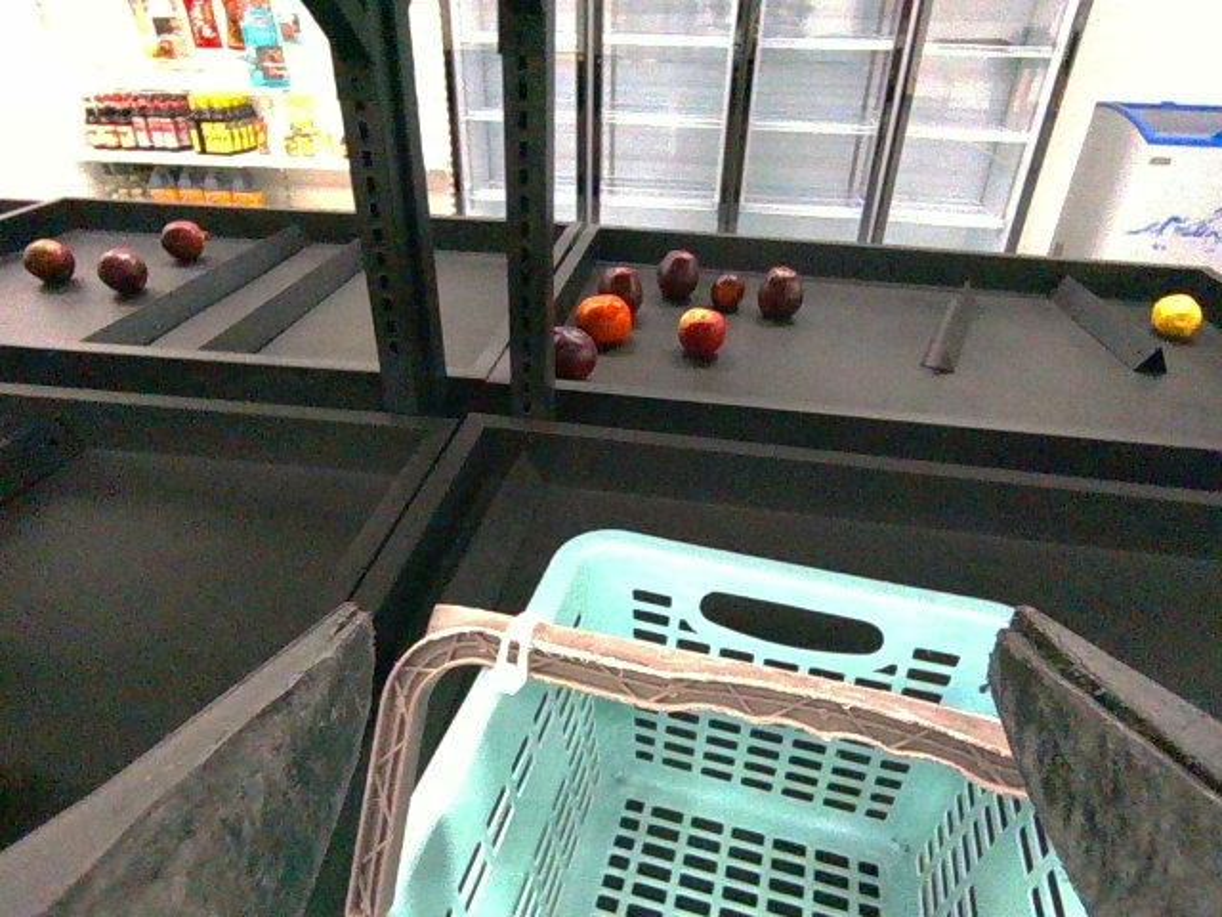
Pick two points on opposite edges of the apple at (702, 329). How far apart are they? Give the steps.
Actual size ≈ 8.6 cm
Edge pixels: (702, 308), (702, 362)
Size in the image = 362 − 308 = 54 px
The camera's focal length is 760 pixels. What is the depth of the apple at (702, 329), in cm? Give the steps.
Depth = focal length × actual size ÷ size in the image = 760 × 8.6 ÷ 54 = 121.0 cm
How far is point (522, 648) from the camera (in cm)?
26.8
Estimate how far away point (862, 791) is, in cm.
51.2
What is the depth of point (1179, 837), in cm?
7.1
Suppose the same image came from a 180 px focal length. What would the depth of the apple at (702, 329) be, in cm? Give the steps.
Depth = focal length × actual size ÷ size in the image = 180 × 8.6 ÷ 54 = 28.7 cm
